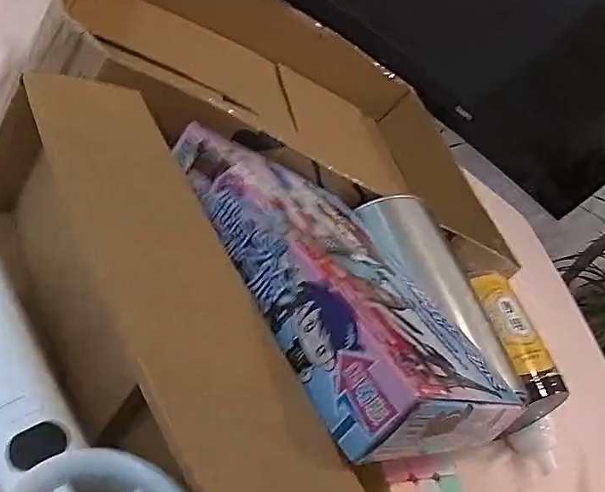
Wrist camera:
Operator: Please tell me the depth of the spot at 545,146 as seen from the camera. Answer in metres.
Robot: 1.38 meters.
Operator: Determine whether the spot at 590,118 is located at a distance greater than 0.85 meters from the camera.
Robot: Yes.
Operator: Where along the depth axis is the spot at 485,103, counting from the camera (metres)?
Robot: 1.24 meters.
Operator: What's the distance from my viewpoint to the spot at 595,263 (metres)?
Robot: 1.41 meters.
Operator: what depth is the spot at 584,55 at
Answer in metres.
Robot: 1.16 meters.
